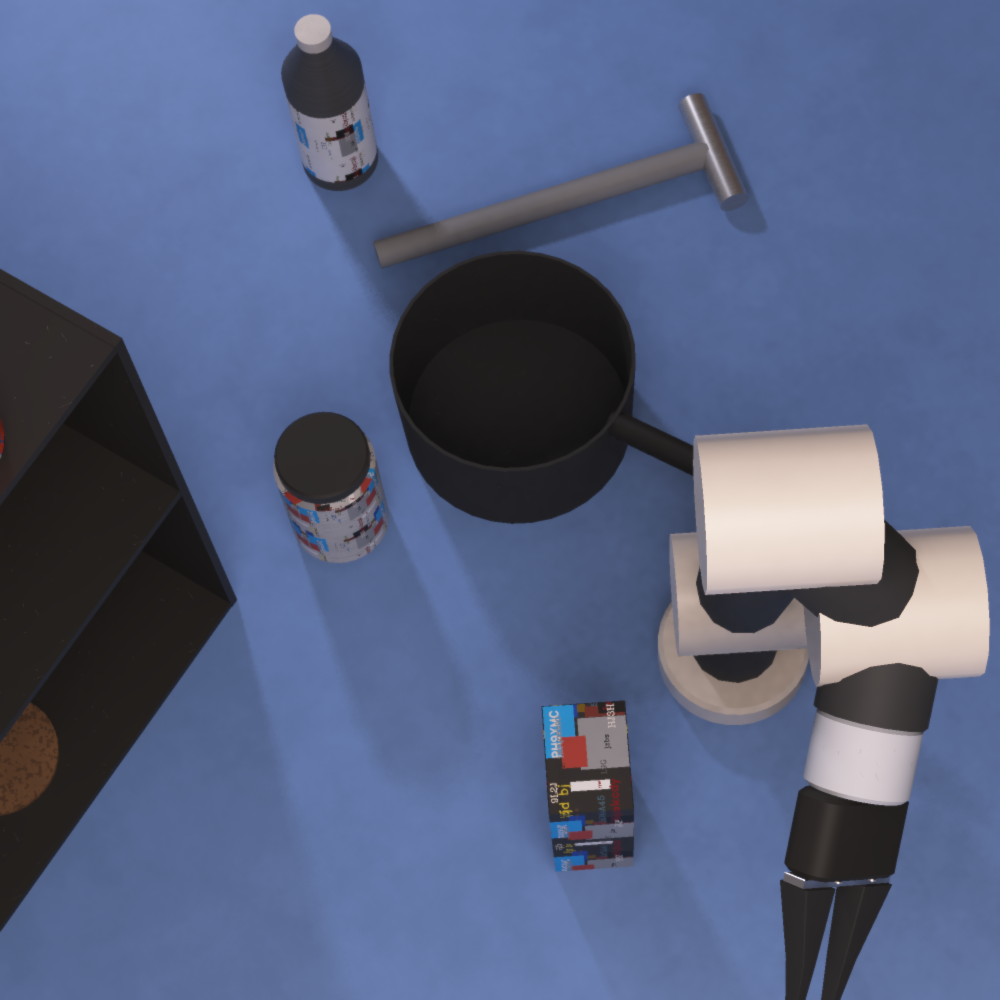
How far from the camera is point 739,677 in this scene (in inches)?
71.18

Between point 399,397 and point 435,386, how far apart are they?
93 millimetres

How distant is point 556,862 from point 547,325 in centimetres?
48.3

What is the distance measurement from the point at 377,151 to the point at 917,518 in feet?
1.924

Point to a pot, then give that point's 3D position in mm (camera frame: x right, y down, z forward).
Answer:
(520,387), at (18, -97, 1968)

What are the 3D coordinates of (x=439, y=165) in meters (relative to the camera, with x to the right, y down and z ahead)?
(-0.055, -0.301, 2.065)

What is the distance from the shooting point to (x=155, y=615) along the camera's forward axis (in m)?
1.899

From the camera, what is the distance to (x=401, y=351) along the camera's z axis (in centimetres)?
189.7

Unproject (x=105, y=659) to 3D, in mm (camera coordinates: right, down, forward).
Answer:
(-325, 131, 1885)

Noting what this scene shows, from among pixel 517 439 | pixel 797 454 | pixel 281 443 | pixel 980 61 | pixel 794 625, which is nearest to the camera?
pixel 797 454

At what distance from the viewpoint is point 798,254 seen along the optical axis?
79.15 inches

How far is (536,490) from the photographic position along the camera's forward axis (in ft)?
6.097

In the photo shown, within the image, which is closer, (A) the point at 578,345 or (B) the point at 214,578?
(B) the point at 214,578

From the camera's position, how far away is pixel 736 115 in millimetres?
2070

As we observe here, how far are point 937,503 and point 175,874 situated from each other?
2.279 ft

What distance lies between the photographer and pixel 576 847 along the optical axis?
1.738 meters

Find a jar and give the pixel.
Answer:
[331,487]

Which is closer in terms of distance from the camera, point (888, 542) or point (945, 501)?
point (888, 542)

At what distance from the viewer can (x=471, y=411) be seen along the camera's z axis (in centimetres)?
196.2
